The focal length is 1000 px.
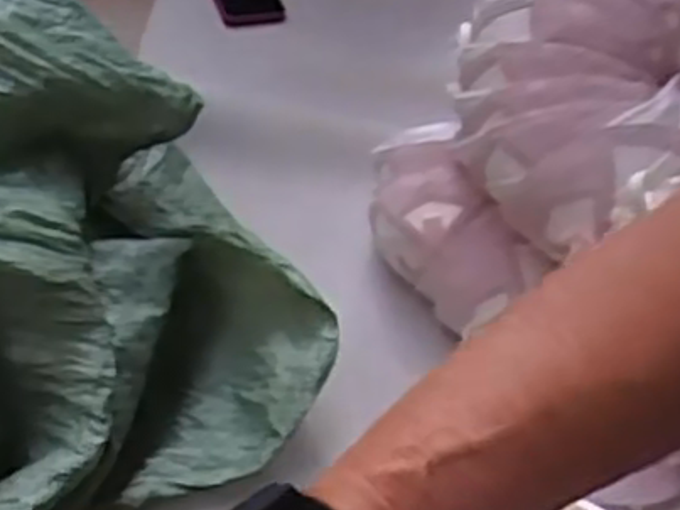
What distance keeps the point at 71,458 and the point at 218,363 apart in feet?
0.754

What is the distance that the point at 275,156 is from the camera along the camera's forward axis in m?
1.135

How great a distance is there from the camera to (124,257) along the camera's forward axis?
82.8 centimetres

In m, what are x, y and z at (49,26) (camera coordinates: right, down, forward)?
(-0.240, -0.194, 0.811)

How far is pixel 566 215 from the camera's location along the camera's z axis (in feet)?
2.712

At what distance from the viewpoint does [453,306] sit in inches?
37.13

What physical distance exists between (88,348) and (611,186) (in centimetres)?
39.6

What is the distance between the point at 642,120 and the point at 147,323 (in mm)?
399

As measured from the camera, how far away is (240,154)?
112.1 cm

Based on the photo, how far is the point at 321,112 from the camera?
3.893 ft

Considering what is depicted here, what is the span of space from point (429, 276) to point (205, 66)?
1.372 ft

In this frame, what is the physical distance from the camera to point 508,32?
87.9 cm

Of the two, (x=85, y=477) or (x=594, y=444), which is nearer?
(x=594, y=444)

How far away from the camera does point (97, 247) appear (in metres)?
0.820

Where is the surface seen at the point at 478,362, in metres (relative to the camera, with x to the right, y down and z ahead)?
(0.038, 0.031, 0.332)

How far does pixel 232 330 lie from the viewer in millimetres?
932

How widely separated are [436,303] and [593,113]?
21.7 cm

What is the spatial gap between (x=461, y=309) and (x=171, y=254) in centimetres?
25.8

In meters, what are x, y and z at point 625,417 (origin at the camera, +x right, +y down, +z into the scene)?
(0.078, 0.047, 0.337)

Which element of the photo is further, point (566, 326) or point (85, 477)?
point (85, 477)
